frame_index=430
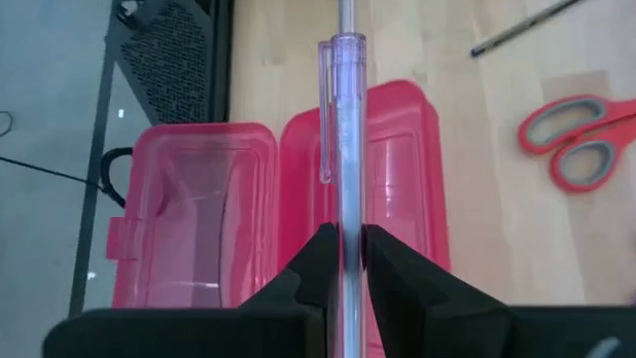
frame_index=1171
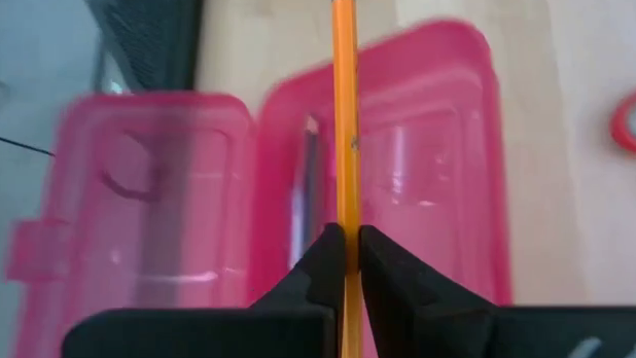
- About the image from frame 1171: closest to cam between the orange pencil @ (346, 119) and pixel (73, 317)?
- The orange pencil @ (346, 119).
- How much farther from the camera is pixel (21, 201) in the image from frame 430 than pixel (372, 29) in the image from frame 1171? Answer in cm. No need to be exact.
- 133 cm.
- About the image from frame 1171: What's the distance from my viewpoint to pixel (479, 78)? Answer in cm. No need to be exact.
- 16 cm.
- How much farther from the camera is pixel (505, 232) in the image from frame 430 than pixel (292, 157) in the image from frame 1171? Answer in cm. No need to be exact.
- 4 cm.
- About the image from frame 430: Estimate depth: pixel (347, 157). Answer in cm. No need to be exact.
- 10 cm.
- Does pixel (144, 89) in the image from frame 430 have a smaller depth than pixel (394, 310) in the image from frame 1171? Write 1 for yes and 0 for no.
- 0
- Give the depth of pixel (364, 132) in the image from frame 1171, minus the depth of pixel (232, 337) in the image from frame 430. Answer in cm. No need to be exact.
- 17 cm.
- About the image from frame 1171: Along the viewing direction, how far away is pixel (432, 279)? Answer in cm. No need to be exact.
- 7 cm.
